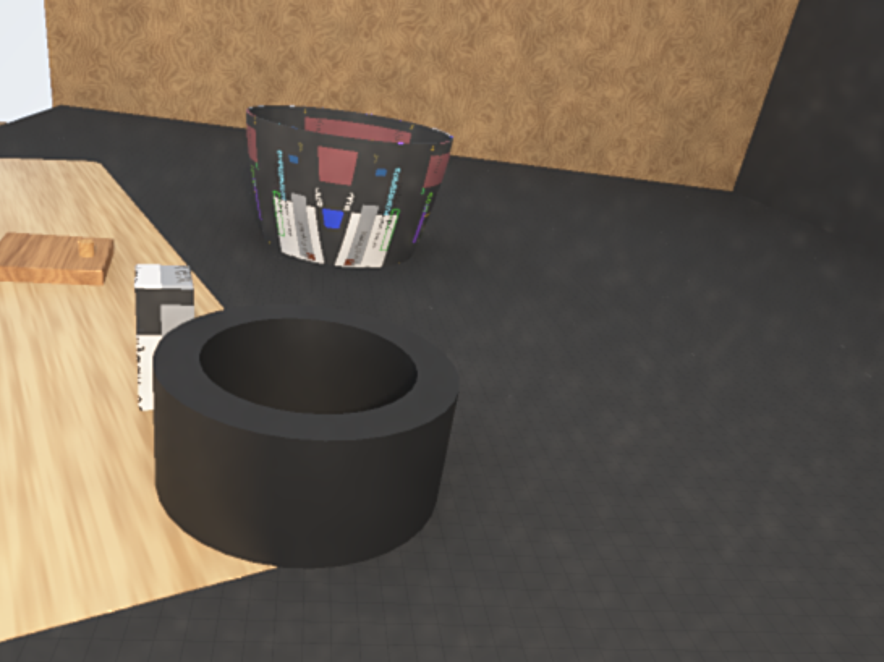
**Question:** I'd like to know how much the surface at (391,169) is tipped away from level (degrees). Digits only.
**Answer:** 83

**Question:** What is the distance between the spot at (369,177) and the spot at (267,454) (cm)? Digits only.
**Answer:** 31

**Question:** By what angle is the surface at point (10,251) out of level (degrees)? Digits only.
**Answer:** 0

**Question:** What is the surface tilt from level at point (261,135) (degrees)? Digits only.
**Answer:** 85

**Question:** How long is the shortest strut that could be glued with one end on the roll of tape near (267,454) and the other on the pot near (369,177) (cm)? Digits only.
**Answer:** 20

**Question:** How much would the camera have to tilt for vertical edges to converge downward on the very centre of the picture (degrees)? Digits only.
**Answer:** 68

